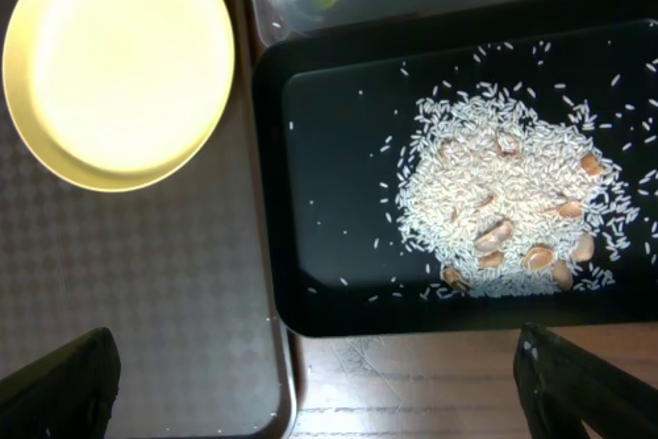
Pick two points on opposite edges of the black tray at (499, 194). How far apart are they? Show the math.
Actual size ~ 19.1 cm
Opposite edges: (491, 8), (506, 327)
Apparent size = sqrt((506 - 491)**2 + (327 - 8)**2) = 319 px
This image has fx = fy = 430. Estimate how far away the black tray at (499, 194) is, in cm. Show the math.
Distance from the camera = focal length * actual size / apparent size = 430 * 19.1 / 319 = 25.7 cm
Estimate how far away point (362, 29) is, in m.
0.263
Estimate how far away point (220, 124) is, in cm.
31.2
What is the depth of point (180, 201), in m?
0.321
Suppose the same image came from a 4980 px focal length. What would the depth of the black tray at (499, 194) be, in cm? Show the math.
Distance from the camera = focal length * actual size / apparent size = 4980 * 19.1 / 319 = 298.2 cm
